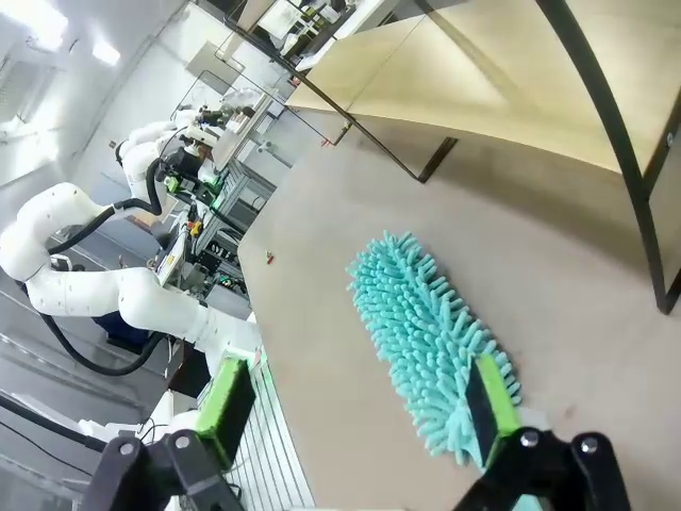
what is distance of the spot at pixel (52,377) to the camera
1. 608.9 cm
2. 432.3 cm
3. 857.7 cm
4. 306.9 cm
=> 4. 306.9 cm
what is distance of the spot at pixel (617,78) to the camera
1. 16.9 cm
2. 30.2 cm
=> 1. 16.9 cm
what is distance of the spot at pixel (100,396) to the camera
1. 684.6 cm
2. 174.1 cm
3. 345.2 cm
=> 3. 345.2 cm
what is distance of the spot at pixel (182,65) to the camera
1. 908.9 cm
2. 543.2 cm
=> 2. 543.2 cm
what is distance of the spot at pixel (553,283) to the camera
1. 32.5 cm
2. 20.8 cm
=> 1. 32.5 cm
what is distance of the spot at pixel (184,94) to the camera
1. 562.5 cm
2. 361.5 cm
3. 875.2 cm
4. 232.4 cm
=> 1. 562.5 cm
